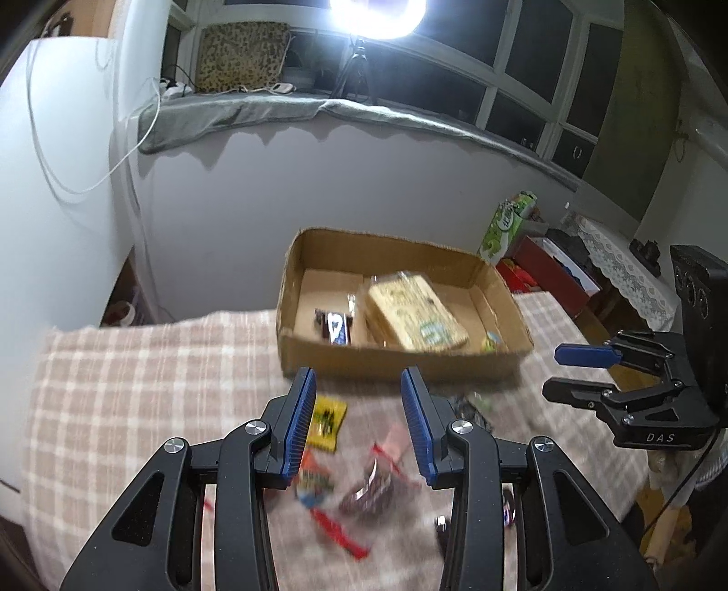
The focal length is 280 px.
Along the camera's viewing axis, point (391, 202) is 71.5 cm out.
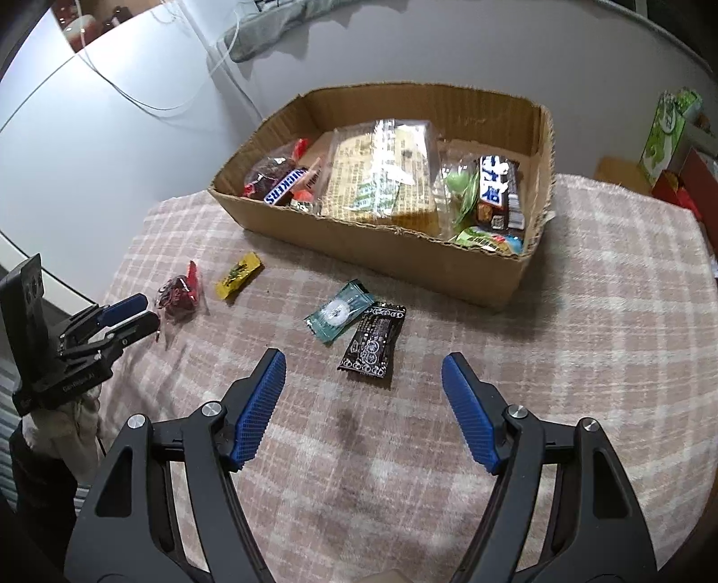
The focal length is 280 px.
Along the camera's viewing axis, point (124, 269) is 33.3 cm out.
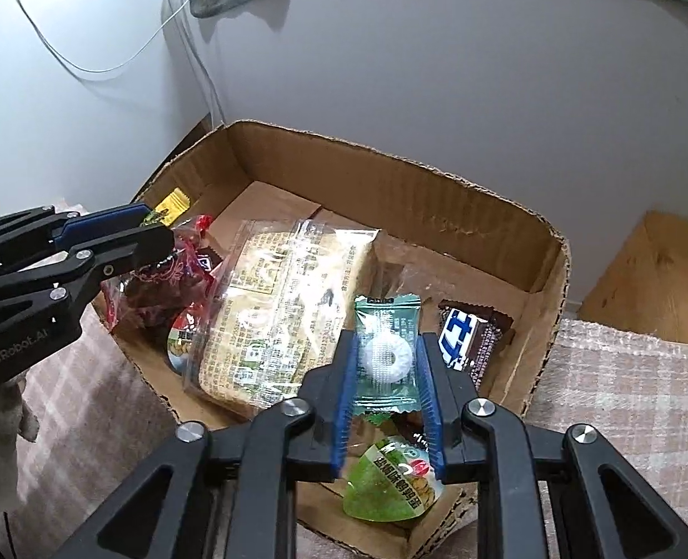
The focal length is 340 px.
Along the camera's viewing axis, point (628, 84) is 31.4 cm out.
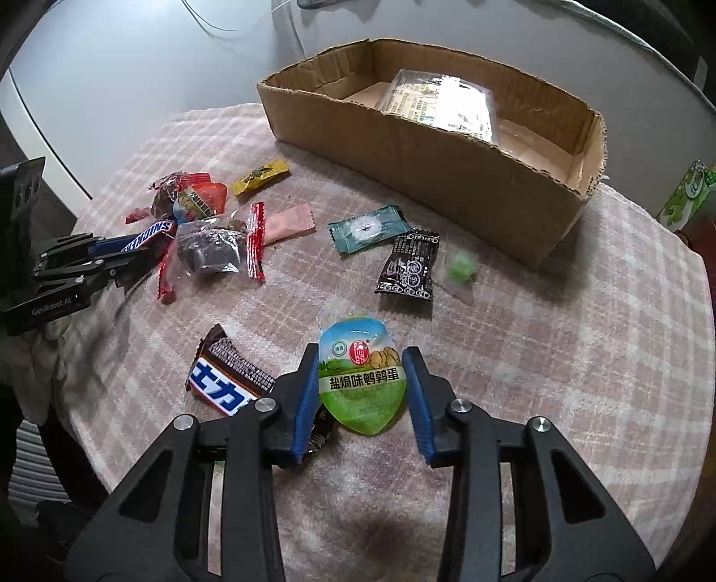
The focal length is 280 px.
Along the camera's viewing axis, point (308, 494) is 9.9 cm out.
